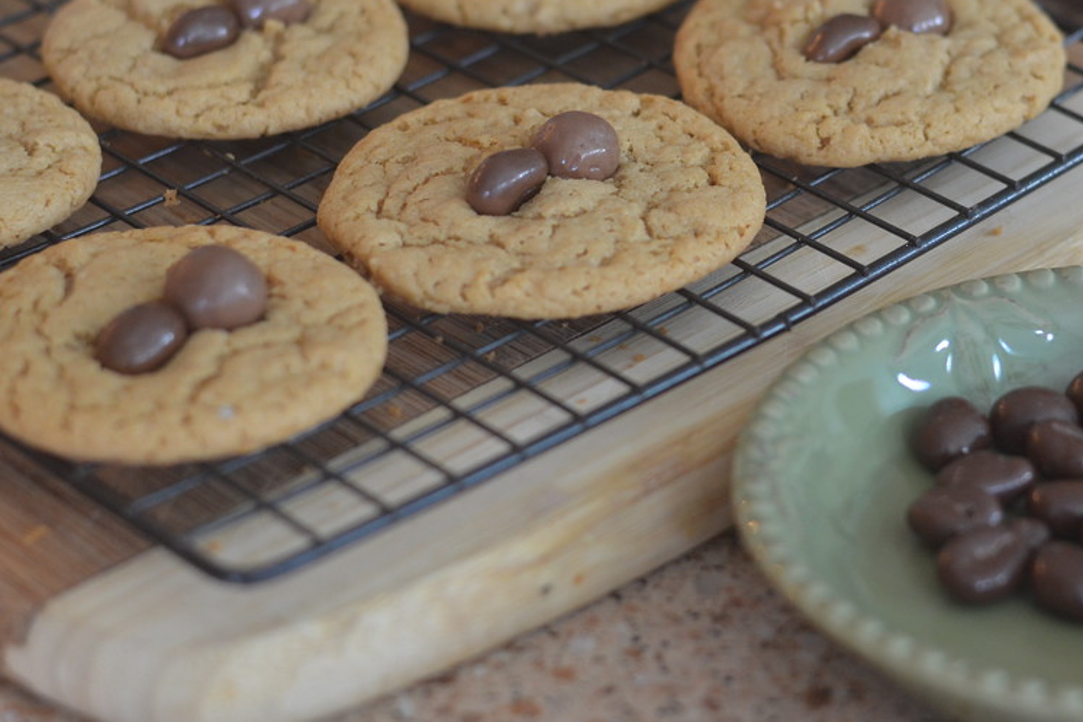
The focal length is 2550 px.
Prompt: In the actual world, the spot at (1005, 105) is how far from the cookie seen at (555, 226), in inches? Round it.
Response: 4 in.

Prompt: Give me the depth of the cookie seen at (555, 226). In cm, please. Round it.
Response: 47 cm.

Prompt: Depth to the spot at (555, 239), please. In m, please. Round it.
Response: 0.47 m.

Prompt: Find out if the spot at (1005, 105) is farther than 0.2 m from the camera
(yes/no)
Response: Yes.

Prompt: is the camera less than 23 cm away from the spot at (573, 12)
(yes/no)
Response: No.

